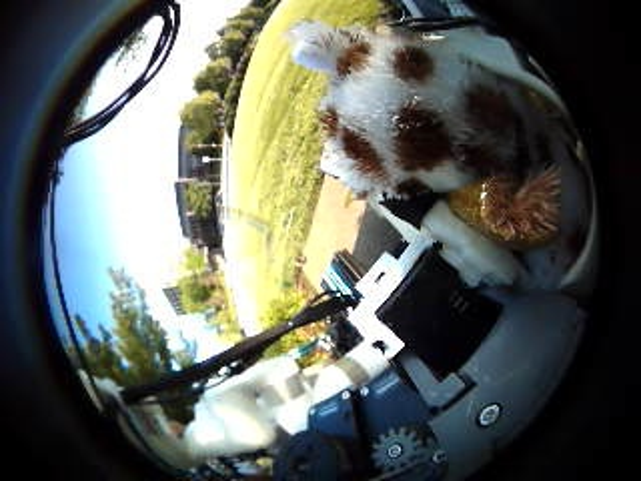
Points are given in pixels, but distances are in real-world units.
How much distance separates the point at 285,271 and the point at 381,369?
2.688m

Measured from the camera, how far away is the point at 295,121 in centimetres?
186.8

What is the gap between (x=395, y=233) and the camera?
1.040m

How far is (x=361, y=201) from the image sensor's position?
1.237 m

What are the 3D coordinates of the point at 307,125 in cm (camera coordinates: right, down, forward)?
(-14.9, -140.5, 165.3)

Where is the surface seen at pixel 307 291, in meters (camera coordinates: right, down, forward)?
(-0.181, 0.851, 2.263)

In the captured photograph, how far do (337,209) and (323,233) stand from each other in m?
0.364

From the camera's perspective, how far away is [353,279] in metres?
0.435

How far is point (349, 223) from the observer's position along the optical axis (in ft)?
4.566

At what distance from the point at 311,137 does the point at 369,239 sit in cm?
137.3

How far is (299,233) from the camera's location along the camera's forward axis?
216.5cm

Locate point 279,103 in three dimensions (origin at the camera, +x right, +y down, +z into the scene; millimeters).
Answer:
(-756, -2531, 2237)

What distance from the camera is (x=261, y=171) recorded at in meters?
3.379

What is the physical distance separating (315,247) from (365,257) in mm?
764

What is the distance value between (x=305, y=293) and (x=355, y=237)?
135.1 cm

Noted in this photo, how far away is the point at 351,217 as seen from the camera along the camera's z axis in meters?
1.363

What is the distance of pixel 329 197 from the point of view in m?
1.566
